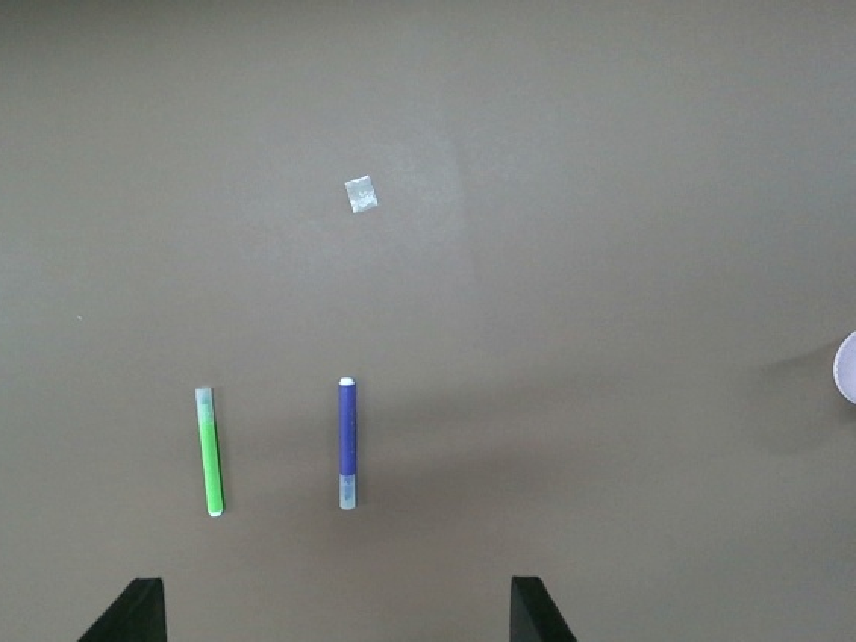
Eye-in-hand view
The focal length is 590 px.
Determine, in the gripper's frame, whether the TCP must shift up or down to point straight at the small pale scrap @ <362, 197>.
It's up in the gripper's frame.
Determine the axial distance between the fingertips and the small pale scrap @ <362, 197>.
The small pale scrap @ <362, 197> is 40.5cm ahead.
